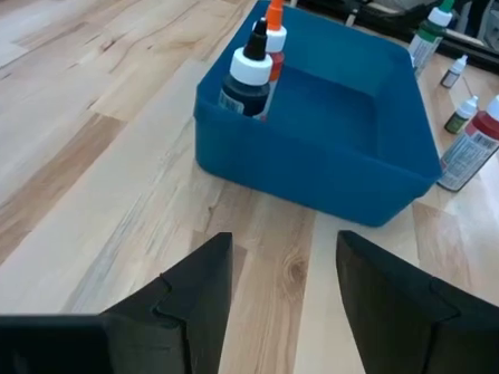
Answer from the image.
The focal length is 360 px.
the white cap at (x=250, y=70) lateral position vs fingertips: Left 13 mm
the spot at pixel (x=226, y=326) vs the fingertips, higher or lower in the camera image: Lower
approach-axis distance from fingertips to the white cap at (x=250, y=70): 152 mm
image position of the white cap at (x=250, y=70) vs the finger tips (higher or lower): Higher
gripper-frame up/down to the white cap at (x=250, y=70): Up 46 mm
